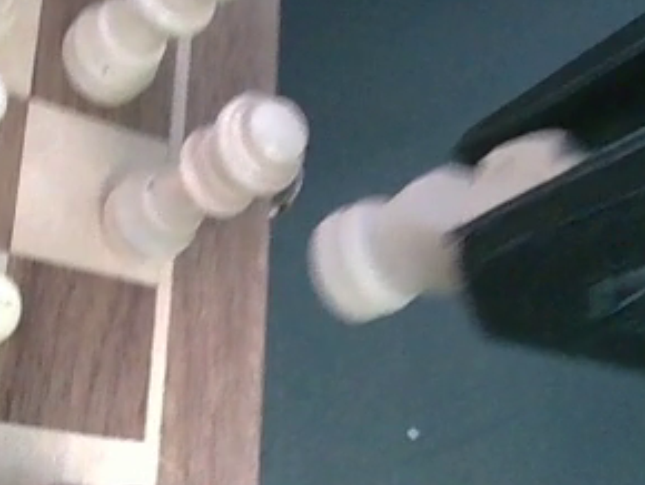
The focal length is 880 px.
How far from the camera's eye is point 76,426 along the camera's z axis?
0.150 m

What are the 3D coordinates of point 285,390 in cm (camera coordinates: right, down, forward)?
(-0.9, 3.6, 20.9)

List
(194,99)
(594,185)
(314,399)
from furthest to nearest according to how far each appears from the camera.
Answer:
(314,399), (194,99), (594,185)

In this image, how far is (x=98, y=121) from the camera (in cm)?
17.0

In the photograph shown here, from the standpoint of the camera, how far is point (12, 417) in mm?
143

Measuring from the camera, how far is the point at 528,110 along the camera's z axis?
11.6 centimetres

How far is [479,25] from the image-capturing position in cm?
29.4

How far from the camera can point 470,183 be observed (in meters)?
0.117

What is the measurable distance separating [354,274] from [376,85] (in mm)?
142

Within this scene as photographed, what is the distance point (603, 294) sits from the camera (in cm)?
10.5

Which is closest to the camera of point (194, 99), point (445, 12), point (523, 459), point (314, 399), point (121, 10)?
point (121, 10)

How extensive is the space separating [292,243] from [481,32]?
0.370ft

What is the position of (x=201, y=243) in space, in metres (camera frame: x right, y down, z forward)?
(-0.025, 0.000, 0.177)

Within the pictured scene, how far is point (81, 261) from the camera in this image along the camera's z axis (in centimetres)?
16.0

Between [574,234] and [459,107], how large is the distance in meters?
0.183

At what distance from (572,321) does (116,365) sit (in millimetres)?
85

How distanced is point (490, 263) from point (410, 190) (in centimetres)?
2.1

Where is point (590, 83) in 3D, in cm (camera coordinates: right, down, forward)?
(3.2, -1.9, 11.2)

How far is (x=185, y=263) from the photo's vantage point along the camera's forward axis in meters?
0.174

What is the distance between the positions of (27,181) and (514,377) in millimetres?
159

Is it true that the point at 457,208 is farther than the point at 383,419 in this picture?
No

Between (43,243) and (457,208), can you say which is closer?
(457,208)

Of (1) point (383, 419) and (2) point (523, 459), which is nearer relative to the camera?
(1) point (383, 419)
